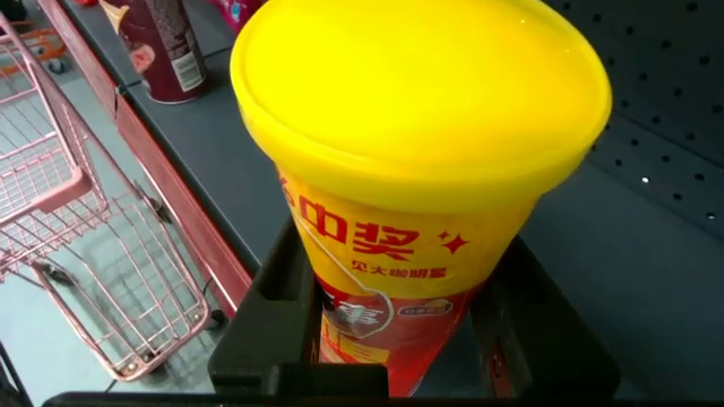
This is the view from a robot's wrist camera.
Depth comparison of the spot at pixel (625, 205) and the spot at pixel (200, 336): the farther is the spot at pixel (200, 336).
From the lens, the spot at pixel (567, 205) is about 31.9 cm away.
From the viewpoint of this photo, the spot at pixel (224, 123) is 36.7 cm away.
